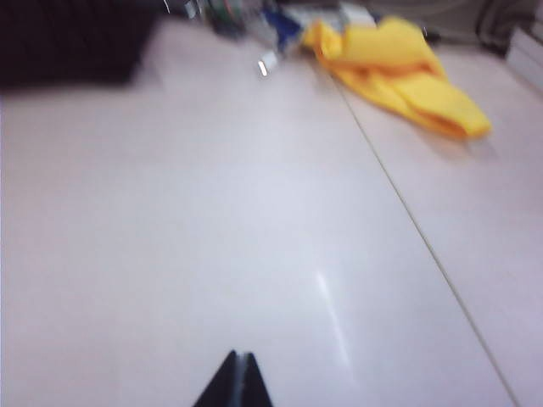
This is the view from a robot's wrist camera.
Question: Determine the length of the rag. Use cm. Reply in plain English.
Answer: The true length of the rag, not its pixel size, is 23.3 cm.

